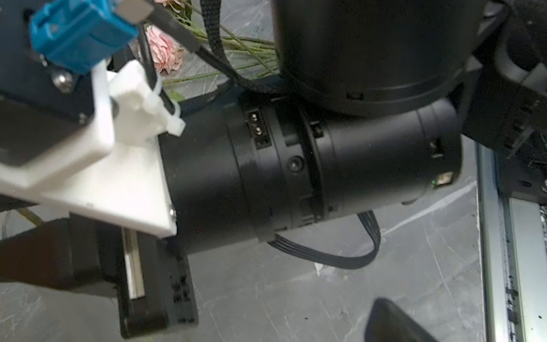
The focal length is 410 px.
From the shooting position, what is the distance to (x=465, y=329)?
1.269 feet

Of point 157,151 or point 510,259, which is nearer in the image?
point 157,151

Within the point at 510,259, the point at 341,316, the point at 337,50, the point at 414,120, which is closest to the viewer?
the point at 337,50

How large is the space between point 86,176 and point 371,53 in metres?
0.082

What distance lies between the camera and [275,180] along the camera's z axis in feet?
0.485

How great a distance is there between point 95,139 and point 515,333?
39.3 cm

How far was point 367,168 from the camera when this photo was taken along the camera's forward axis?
0.496ft

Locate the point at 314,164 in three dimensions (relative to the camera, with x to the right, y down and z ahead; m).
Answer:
(0.012, -0.003, 0.148)

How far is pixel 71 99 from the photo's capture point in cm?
7.4

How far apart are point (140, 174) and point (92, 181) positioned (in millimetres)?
20

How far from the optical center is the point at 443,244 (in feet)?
1.396

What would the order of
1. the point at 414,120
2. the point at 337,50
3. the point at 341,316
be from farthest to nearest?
the point at 341,316
the point at 414,120
the point at 337,50

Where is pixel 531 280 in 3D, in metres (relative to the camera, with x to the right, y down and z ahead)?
(0.196, 0.074, 0.413)

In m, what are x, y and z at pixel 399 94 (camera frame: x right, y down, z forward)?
(0.034, -0.021, 0.127)

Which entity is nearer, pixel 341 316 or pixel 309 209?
pixel 309 209

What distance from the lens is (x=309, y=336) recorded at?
0.379 m

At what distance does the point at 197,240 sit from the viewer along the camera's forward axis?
15.3 centimetres

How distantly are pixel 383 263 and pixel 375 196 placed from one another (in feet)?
0.880

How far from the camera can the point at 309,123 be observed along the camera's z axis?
14.6 cm

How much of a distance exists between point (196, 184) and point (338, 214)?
54 millimetres

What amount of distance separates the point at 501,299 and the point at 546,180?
0.398 ft

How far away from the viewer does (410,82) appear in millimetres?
124

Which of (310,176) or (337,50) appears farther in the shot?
(310,176)
